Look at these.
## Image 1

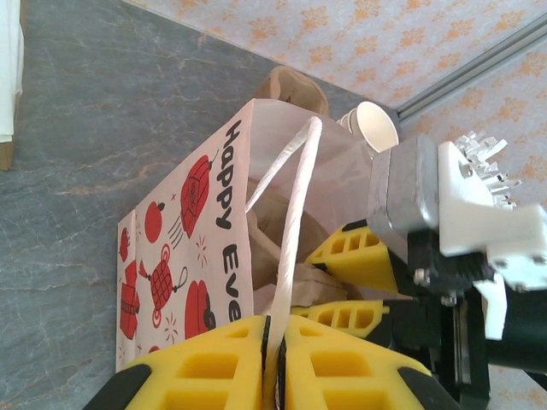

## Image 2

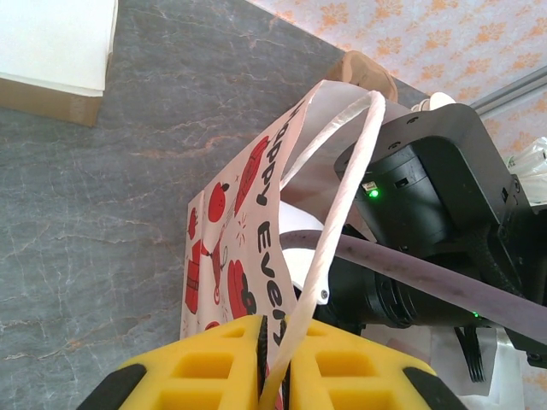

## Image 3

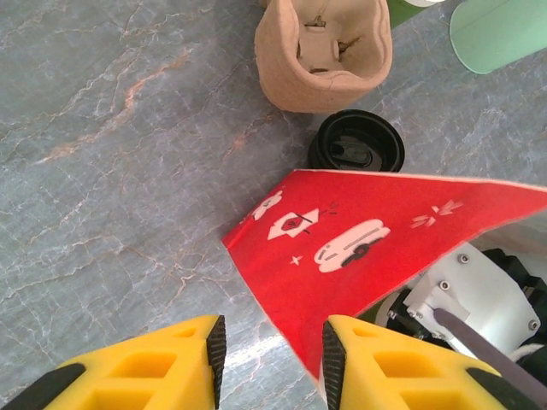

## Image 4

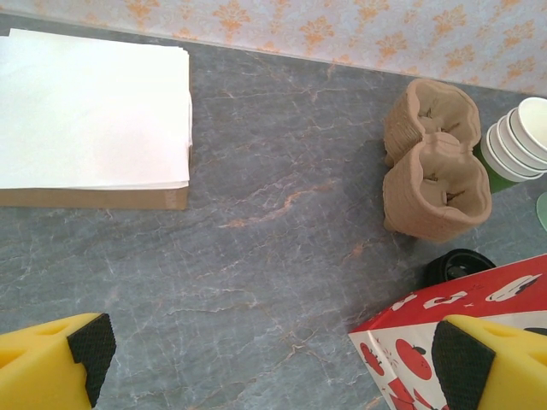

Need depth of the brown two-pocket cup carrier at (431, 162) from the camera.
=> Around 42.4 centimetres.
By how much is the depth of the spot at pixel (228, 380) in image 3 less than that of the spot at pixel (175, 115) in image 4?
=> 6.0 centimetres.
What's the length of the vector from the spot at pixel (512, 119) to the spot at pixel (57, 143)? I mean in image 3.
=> Around 59.8 centimetres.
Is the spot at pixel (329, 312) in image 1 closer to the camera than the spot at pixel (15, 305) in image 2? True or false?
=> True.
